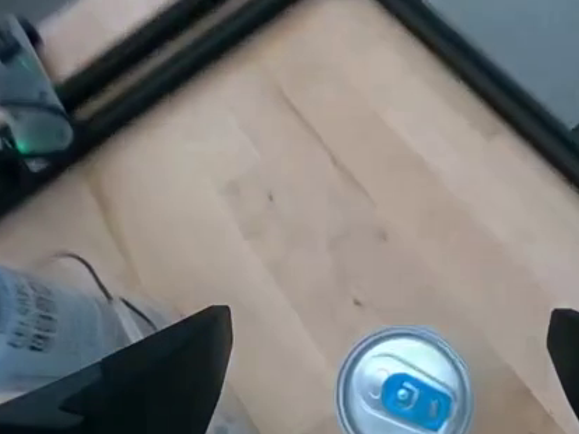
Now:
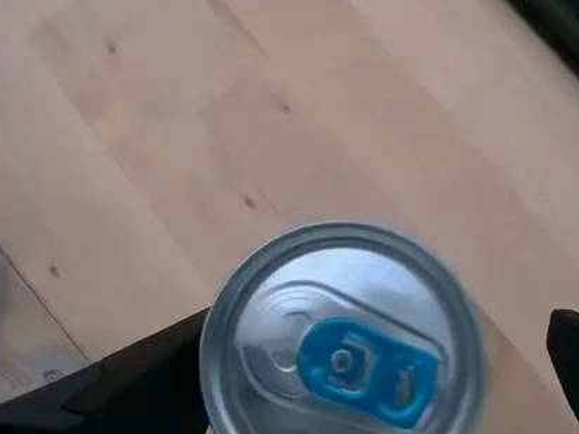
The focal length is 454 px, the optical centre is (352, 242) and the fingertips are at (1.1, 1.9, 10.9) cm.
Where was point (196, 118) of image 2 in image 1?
[323, 246]
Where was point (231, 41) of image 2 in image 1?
[349, 194]
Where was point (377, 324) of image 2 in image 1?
[420, 377]
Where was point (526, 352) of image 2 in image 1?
[560, 420]
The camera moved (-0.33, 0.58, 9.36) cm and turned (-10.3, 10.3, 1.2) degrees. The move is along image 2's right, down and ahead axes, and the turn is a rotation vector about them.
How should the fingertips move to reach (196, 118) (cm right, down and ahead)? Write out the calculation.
Match in image 1: (323, 246)
Lens distortion: small
Without the rotation = (323, 246) rotated by (10.3, -10.3, -1.2) degrees = (237, 164)
Shift in y = 164 - 118 = 46 px
Pixels from centre = 164 - 242 = -78 px
Depth = (focal length * move down - pixels from centre * move ahead) / shift = (454 * 0.58 - (-78) * 9.36) / 46 = (263.32 - (-730.08)) / 46 = 993.4 / 46 = 21.6 cm
Right of the camera = (x - centre x) * depth / focal length = (196 - 352) * 21.6 / 454 = -7.4 cm
Down from the camera = (y - centre y) * depth / focal length = (118 - 242) * 21.6 / 454 = -5.9 cm
Offset = (right, down, depth) - fingertips = (-7.4, -5.9, 21.6) - (1.1, 1.9, 10.9) = (-8.5, -7.8, 10.7) cm
Would closing now pinch that exact spot? no
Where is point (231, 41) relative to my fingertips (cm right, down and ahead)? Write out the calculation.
Match in image 1: (349, 194)
Lens distortion: small
Without the rotation = (349, 194) rotated by (10.3, -10.3, -1.2) degrees = (263, 108)
Shift in y = 108 - 41 = 67 px
Pixels from centre = 108 - 242 = -134 px
Depth = (focal length * move down - pixels from centre * move ahead) / shift = (454 * 0.58 - (-134) * 9.36) / 67 = (263.32 - (-1254.24)) / 67 = 1517.56 / 67 = 22.7 cm
Right of the camera = (x - centre x) * depth / focal length = (231 - 352) * 22.7 / 454 = -6.0 cm
Down from the camera = (y - centre y) * depth / focal length = (41 - 242) * 22.7 / 454 = -10.0 cm
Offset = (right, down, depth) - fingertips = (-6.0, -10.0, 22.7) - (1.1, 1.9, 10.9) = (-7.1, -11.9, 11.8) cm
Would closing now pinch that exact spot? no
